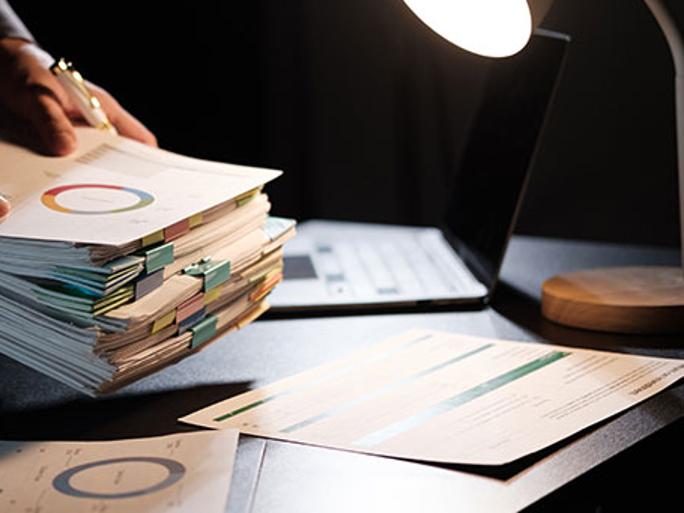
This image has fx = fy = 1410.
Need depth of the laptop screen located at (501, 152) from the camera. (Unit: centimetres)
~108.2 centimetres
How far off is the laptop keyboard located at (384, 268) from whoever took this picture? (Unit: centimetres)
~108.7 centimetres
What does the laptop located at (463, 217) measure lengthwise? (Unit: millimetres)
~306 millimetres
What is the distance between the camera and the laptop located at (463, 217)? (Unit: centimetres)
~113.2 centimetres
